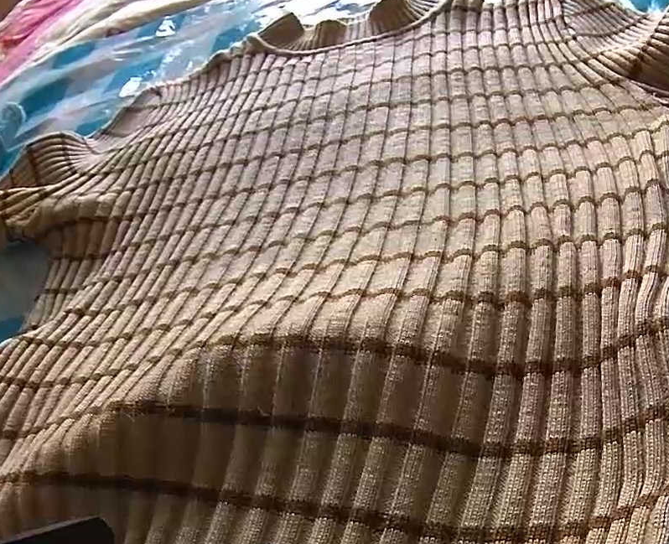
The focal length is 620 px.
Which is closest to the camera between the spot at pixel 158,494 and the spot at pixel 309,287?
spot at pixel 158,494
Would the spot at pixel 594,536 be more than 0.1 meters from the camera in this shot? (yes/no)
Yes.
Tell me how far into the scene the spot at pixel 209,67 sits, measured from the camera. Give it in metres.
0.465
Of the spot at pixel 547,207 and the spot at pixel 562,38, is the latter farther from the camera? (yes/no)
Yes.
